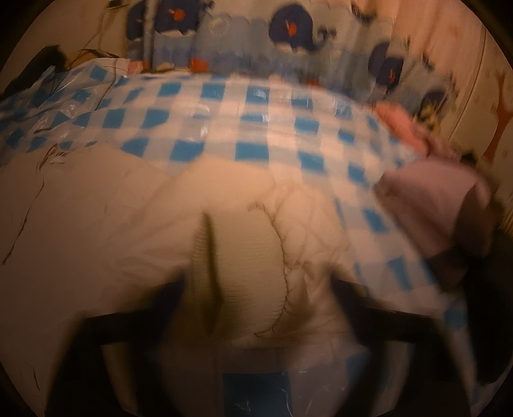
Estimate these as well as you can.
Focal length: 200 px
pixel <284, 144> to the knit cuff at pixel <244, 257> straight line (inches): 11.2
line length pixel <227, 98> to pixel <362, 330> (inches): 18.9
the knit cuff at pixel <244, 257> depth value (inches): 4.3
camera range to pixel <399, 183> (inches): 12.3
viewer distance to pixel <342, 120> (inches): 16.6
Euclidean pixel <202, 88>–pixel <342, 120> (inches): 14.0
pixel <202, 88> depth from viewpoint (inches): 15.7
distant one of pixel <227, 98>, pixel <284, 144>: pixel <227, 98>
